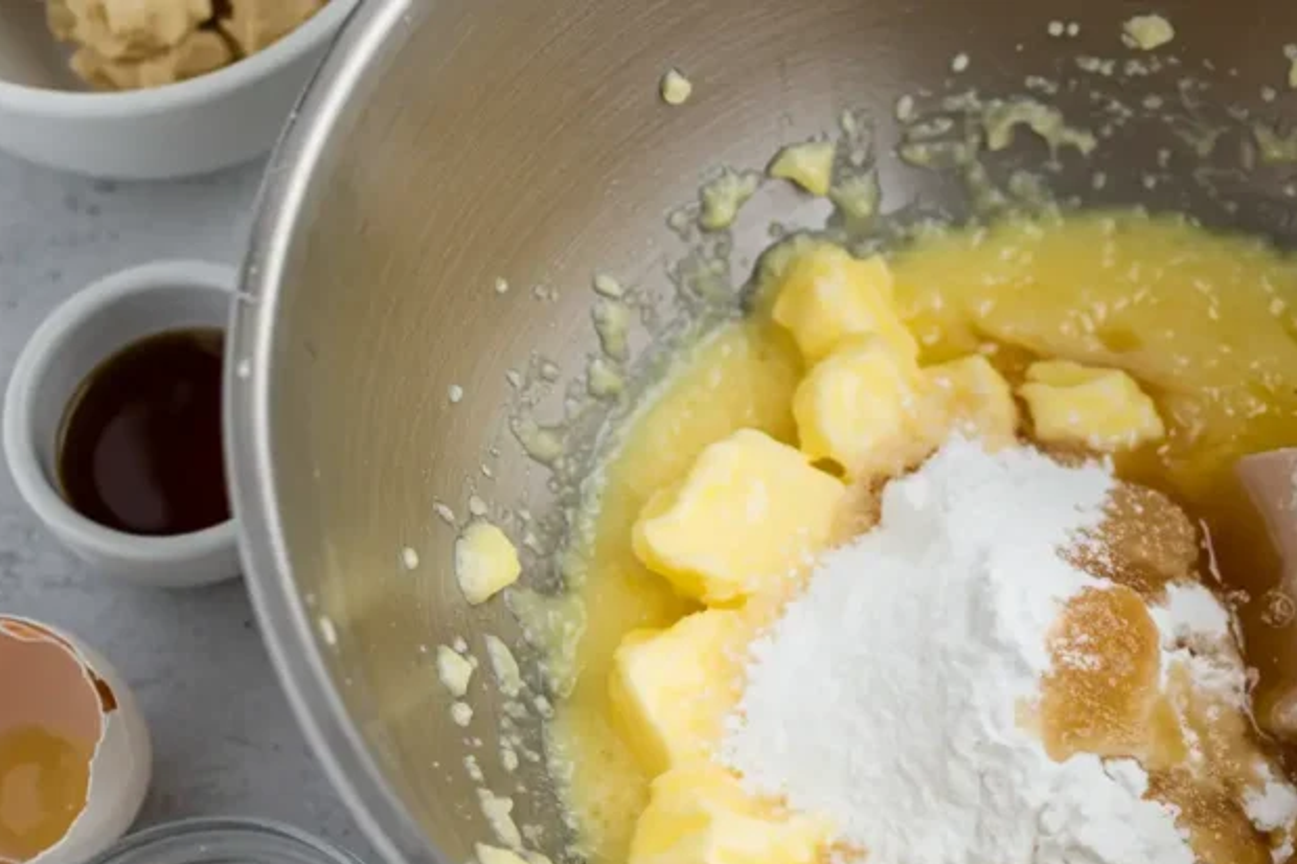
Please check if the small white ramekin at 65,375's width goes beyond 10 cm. No
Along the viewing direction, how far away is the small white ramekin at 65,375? ~50.8 cm
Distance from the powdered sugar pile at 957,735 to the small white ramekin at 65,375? ~18.0 cm
